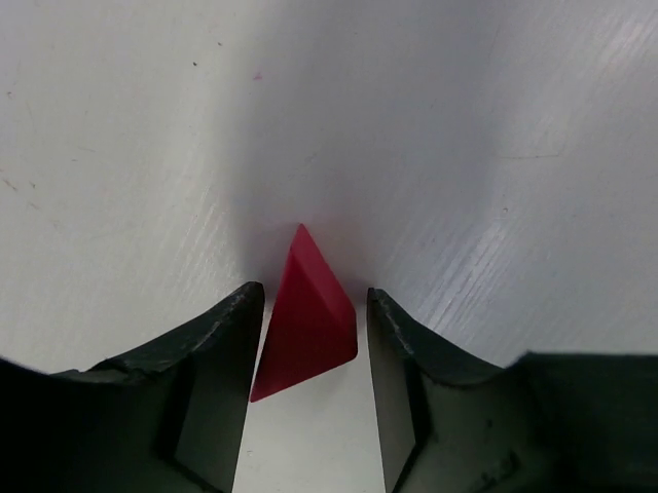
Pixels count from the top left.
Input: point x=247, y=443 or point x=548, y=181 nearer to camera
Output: point x=548, y=181
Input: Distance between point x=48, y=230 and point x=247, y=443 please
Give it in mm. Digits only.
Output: 121
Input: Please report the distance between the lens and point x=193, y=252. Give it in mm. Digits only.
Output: 152
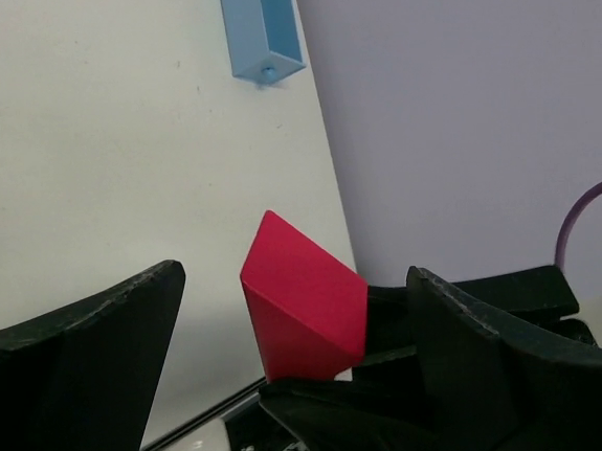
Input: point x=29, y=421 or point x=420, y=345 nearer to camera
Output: point x=29, y=421
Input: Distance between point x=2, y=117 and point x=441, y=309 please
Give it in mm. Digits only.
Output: 393
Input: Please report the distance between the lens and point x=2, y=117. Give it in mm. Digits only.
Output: 349
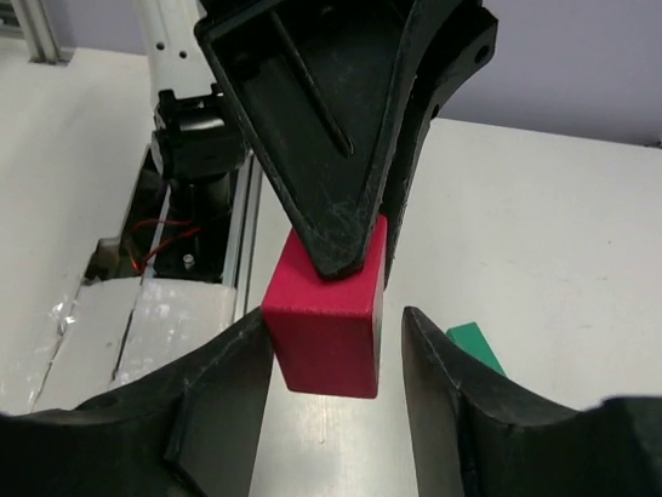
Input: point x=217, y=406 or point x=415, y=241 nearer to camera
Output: point x=217, y=406
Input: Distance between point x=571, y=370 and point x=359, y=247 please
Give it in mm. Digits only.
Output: 444
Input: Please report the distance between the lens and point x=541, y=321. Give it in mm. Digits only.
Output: 519
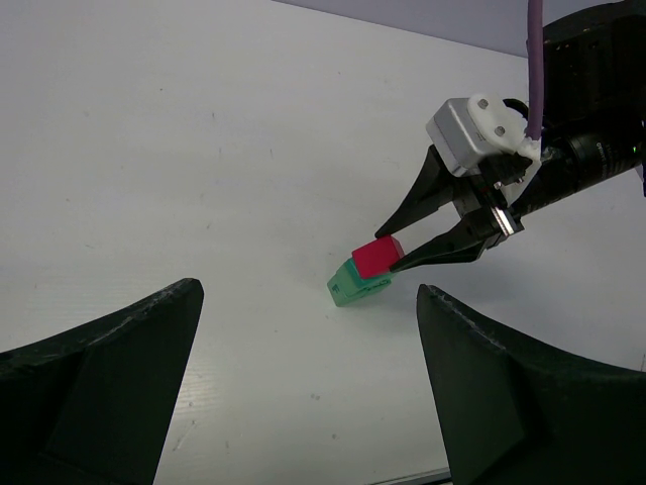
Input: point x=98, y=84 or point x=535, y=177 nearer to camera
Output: point x=535, y=177
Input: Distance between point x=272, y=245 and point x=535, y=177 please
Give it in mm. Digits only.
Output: 273
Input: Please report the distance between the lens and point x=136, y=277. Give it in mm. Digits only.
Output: 388
